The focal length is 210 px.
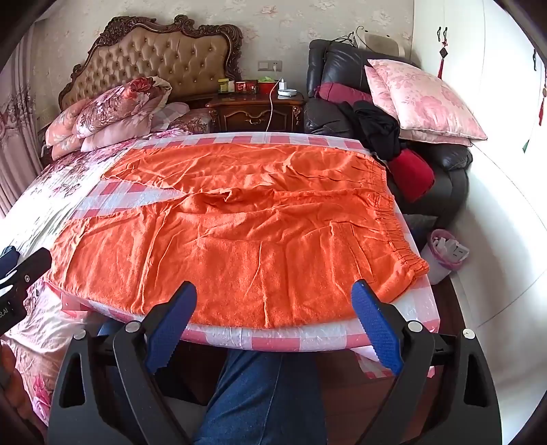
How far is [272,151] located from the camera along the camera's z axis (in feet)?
1.71

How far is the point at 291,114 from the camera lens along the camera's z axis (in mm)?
1107

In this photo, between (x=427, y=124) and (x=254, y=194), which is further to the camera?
(x=427, y=124)

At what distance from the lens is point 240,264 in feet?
0.97

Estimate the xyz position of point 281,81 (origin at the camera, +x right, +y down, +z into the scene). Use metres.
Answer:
(0.036, -0.926, 1.110)

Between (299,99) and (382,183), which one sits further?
(299,99)

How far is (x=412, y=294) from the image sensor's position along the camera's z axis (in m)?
0.25

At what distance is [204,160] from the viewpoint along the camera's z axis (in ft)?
1.63

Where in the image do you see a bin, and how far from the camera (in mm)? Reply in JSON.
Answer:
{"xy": [444, 253], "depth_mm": 734}

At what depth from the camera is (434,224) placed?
0.84 m

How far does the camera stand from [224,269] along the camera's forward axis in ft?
0.95

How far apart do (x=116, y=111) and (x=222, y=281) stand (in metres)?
1.28

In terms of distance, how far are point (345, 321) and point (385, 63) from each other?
1.18m

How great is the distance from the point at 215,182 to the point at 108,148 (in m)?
1.19

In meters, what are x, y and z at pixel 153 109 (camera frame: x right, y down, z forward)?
(-0.807, -0.785, 1.064)

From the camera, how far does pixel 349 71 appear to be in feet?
3.01

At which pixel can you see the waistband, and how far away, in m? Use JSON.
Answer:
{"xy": [400, 236], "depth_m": 0.318}

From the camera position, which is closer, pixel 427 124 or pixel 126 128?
pixel 427 124

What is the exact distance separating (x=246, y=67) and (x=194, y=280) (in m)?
1.58
